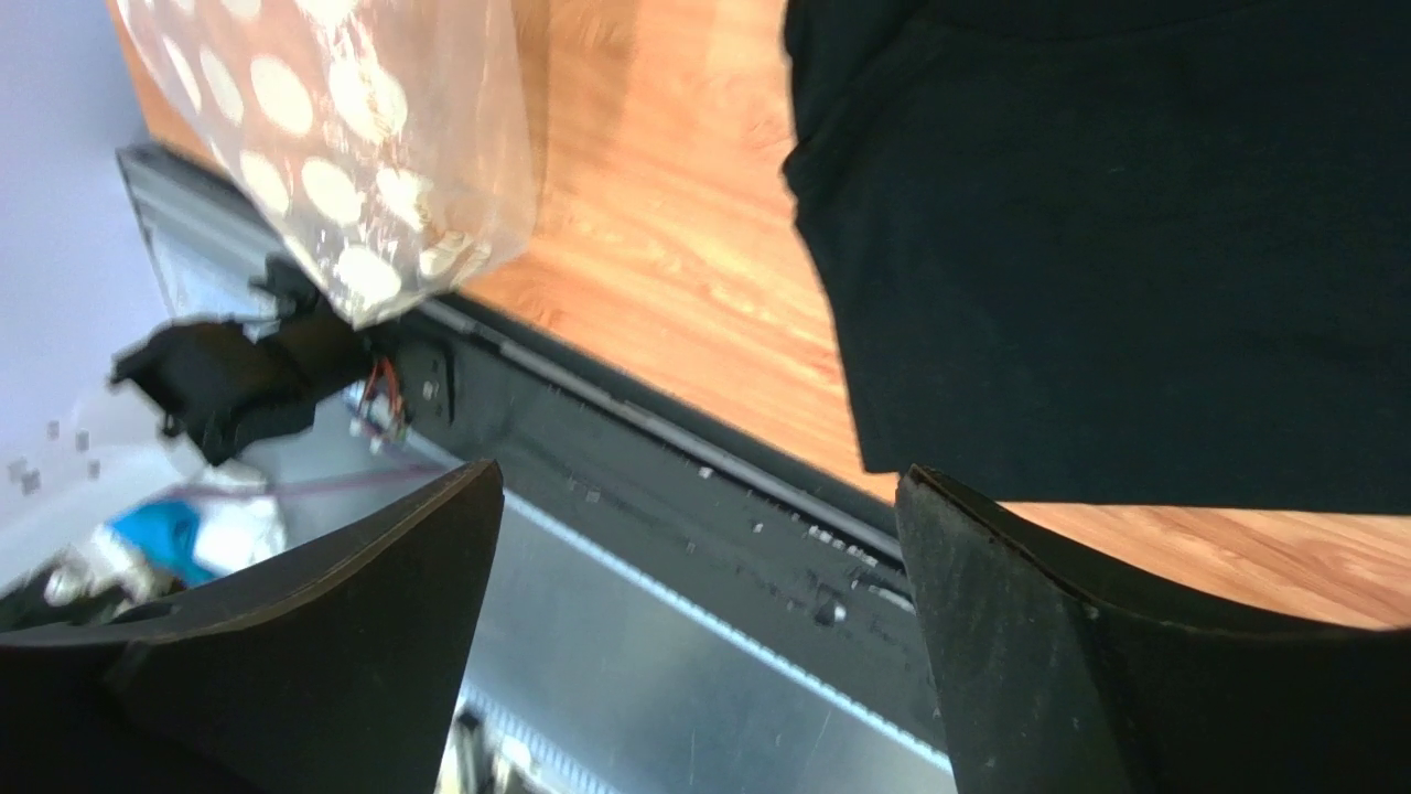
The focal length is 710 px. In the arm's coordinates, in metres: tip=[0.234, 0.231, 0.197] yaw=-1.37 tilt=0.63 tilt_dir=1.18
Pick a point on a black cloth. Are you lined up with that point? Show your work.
Black cloth: at (1099, 174)
Going straight down, the gripper lands at: (927, 239)
Offset right in the image ≈ 0.052 m
Offset up in the image ≈ 0.030 m
Image right, in the arm's axes = (cos(yaw), sin(yaw)) = (cos(-1.37), sin(-1.37)) = (0.199, -0.980)
Image up, in the arm's axes = (-sin(yaw), cos(yaw)) = (0.980, 0.199)
Move = offset right * image right + offset up * image up = 0.052 * (0.199, -0.980) + 0.030 * (0.980, 0.199) = (0.040, -0.045) m
Target = tip + move = (0.234, 0.231) + (0.040, -0.045) = (0.274, 0.186) m
Length of the move = sqrt(0.040^2 + (-0.045)^2) = 0.060 m
Lined up (within 0.02 m)? 0.060 >= 0.02, so no
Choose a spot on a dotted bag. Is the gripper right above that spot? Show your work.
Dotted bag: at (349, 97)
Going straight down, the gripper lands at: (927, 239)
Offset right in the image ≈ -0.193 m
Offset up in the image ≈ 0.053 m
Image right, in the arm's axes = (cos(yaw), sin(yaw)) = (cos(-1.37), sin(-1.37)) = (0.199, -0.980)
Image up, in the arm's axes = (-sin(yaw), cos(yaw)) = (0.980, 0.199)
Move = offset right * image right + offset up * image up = -0.193 * (0.199, -0.980) + 0.053 * (0.980, 0.199) = (0.014, 0.200) m
Target = tip + move = (0.234, 0.231) + (0.014, 0.200) = (0.248, 0.431) m
Length of the move = sqrt(0.014^2 + 0.200^2) = 0.200 m
Lined up (within 0.02 m)? 0.200 >= 0.02, so no
